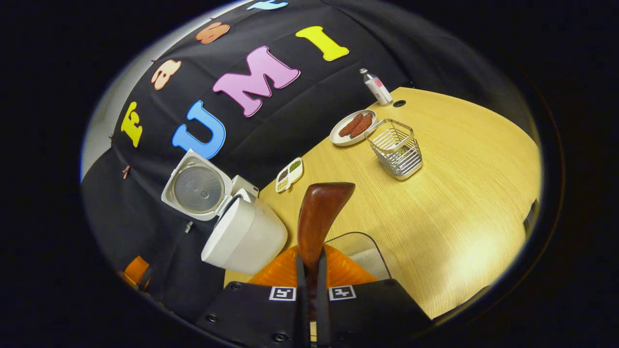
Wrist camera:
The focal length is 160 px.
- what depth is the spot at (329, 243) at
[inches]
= 11.8
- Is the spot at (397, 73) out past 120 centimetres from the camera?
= No.
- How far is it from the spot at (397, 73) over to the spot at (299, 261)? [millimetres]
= 1044
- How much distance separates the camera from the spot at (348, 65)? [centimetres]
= 56.5
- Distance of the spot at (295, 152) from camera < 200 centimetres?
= Yes.
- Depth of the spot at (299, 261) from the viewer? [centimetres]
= 10.6
